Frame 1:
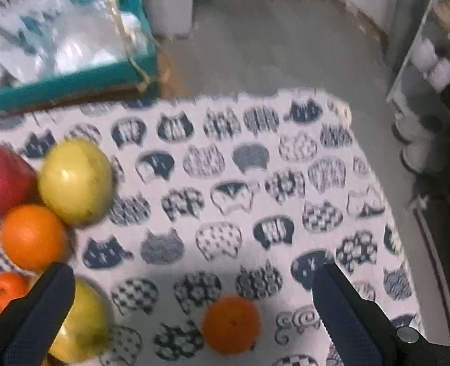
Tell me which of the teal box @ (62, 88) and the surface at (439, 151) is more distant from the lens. the surface at (439, 151)
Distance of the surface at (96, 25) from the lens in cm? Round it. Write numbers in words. forty-four centimetres
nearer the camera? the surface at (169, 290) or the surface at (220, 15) the surface at (169, 290)
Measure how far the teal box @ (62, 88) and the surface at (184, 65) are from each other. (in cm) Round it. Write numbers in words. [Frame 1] sixty-six centimetres
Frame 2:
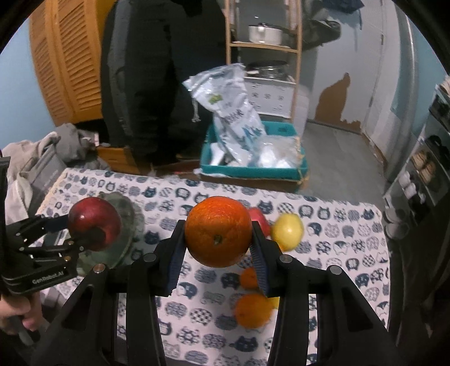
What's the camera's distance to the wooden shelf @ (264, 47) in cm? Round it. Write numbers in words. fifty-two centimetres
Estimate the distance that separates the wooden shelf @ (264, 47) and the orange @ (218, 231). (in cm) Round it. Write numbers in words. seventy-four centimetres
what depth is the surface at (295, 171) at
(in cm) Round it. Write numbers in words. fifty-one centimetres
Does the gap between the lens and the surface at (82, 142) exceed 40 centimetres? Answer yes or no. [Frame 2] yes
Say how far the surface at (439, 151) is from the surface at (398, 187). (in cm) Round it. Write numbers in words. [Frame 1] nineteen centimetres
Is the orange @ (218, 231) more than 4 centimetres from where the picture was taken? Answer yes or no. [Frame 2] yes
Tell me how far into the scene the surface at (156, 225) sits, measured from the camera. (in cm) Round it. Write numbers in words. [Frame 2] thirty-seven centimetres
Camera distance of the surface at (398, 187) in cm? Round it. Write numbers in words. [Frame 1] eighty-four centimetres
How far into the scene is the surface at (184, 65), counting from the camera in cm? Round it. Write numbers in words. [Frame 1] one hundred three centimetres
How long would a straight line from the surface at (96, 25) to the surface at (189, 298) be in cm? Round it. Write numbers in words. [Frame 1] forty-three centimetres
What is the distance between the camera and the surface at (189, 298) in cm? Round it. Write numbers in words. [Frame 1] twenty-seven centimetres
